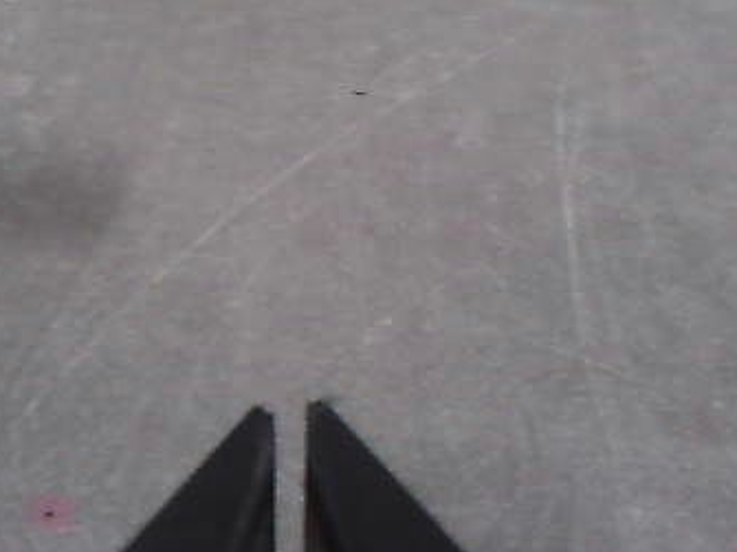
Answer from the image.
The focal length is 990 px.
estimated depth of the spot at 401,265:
14.0 inches
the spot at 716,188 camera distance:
17.5 inches
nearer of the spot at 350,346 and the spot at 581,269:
the spot at 350,346
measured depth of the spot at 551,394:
12.5 inches
